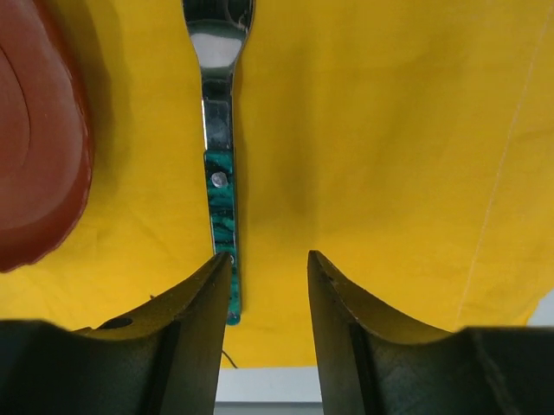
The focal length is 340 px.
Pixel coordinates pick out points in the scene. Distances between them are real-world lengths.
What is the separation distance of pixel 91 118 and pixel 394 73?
11.4 cm

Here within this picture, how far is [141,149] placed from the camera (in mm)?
142

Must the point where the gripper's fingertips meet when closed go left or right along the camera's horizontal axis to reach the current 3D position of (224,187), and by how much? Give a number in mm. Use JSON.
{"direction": "left", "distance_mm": 18}

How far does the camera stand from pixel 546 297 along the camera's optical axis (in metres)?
0.182

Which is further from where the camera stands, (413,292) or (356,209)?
(413,292)

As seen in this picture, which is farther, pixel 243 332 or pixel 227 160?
pixel 243 332

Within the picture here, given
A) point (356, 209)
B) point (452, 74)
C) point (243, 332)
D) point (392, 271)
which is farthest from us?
point (243, 332)

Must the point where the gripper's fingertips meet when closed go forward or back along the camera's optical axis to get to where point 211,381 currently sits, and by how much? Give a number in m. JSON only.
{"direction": "back", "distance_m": 0.047}

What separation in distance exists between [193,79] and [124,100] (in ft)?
0.097

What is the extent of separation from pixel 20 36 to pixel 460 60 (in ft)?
0.500

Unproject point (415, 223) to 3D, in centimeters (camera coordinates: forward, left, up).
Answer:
(15.7, -6.4, -0.6)

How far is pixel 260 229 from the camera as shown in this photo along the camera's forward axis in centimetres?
16.4

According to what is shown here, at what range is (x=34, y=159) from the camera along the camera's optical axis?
0.478 ft

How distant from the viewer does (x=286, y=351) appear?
225 mm

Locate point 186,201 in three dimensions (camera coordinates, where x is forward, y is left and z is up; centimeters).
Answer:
(15.6, 4.2, 0.4)

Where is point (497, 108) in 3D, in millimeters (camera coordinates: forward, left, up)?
(124, -81, 38)

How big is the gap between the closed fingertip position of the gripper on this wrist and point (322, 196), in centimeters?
3.6

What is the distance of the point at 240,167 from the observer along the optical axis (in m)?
0.144

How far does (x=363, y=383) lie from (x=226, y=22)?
0.109 metres

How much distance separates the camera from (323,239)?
16.6 cm

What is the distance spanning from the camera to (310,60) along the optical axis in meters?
0.118

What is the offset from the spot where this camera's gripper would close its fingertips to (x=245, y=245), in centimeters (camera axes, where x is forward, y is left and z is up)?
(2.2, 1.2, 0.2)

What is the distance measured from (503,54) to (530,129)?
0.032 meters

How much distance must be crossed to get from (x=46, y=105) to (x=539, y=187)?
0.669 feet

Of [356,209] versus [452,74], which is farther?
[356,209]

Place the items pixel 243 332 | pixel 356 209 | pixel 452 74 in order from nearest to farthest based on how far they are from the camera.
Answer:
pixel 452 74
pixel 356 209
pixel 243 332

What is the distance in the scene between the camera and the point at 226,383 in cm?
25.7
